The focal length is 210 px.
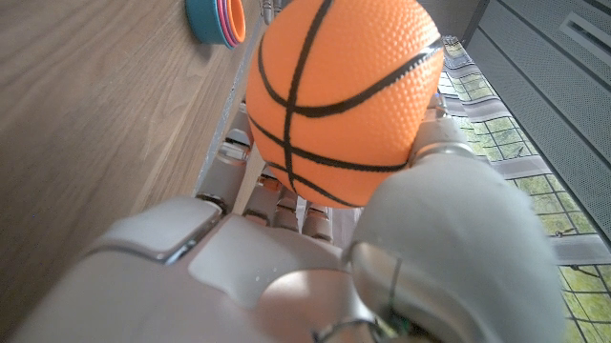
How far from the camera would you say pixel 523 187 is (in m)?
0.62

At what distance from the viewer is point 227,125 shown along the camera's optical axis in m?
0.40

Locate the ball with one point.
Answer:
(344, 95)

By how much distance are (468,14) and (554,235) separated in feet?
6.93

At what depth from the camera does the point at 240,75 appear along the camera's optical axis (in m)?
0.47

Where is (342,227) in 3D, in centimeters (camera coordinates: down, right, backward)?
(11.4, 8.4, -53.9)

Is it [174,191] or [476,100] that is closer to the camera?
[174,191]

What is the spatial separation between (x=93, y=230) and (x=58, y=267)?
0.093ft

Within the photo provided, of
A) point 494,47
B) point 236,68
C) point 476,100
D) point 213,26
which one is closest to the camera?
point 213,26

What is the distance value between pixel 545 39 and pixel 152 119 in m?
2.10

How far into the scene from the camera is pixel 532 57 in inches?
53.83

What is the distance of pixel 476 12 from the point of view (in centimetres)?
183.0

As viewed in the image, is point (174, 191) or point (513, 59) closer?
point (174, 191)

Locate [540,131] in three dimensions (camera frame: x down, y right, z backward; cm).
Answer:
(-25.1, 133.7, -122.5)

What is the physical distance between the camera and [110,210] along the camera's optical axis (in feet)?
0.59

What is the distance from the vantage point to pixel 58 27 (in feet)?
0.48

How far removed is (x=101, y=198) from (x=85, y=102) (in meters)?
0.07

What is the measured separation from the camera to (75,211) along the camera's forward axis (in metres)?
0.15
